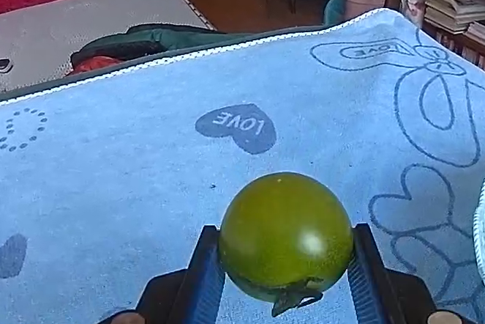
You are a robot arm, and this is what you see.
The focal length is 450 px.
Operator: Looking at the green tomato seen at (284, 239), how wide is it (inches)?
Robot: Width-wise, the green tomato seen at (284, 239) comes in at 1.3 inches.
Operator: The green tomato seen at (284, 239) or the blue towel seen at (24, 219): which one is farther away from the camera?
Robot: Given the green tomato seen at (284, 239) and the blue towel seen at (24, 219), the farther one from the lens is the blue towel.
